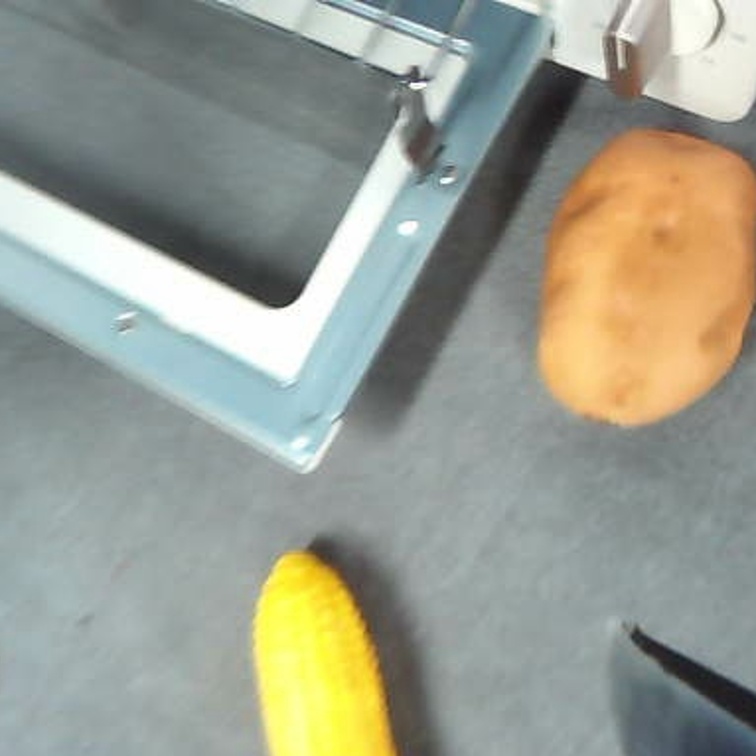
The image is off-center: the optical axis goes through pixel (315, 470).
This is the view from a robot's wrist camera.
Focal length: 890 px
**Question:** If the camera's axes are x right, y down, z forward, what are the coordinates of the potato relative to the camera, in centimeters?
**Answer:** (9.6, -5.1, 25.7)

